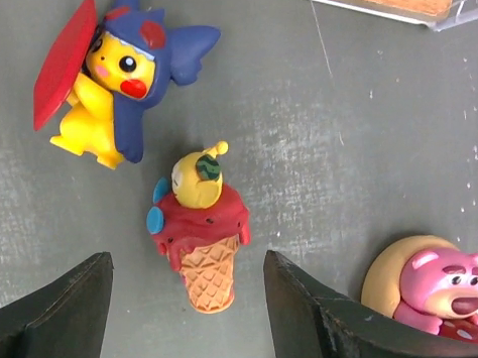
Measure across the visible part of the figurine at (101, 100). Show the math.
Real span ≈ 6.2 cm
Edge pixels: (71, 152), (155, 10)
Apparent span = sqrt((155 - 71)^2 + (152 - 10)^2) = 165 px
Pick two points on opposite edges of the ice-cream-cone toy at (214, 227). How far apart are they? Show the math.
Real span ≈ 3.9 cm
Edge pixels: (157, 246), (248, 217)
Apparent span = sqrt((248 - 157)^2 + (246 - 217)^2) = 96 px
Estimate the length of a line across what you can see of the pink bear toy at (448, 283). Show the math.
Real span ≈ 3.1 cm
Edge pixels: (445, 320), (452, 250)
Apparent span = sqrt((452 - 445)^2 + (320 - 250)^2) = 70 px
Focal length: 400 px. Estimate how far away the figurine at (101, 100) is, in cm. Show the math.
Depth = focal length * real span / apparent span = 400 * 6.2 / 165 = 15.0 cm
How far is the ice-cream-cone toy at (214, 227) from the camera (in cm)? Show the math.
Depth = focal length * real span / apparent span = 400 * 3.9 / 96 = 16.2 cm
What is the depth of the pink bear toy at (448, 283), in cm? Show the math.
Depth = focal length * real span / apparent span = 400 * 3.1 / 70 = 17.7 cm
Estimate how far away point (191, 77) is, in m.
0.154
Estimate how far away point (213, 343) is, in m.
0.203
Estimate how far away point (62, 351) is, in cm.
9.3
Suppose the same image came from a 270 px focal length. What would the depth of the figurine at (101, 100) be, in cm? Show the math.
Depth = focal length * real span / apparent span = 270 * 6.2 / 165 = 10.1 cm
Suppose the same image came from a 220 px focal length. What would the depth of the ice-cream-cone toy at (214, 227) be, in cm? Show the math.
Depth = focal length * real span / apparent span = 220 * 3.9 / 96 = 8.9 cm
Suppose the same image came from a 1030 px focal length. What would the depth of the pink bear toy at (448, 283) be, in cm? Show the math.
Depth = focal length * real span / apparent span = 1030 * 3.1 / 70 = 45.6 cm
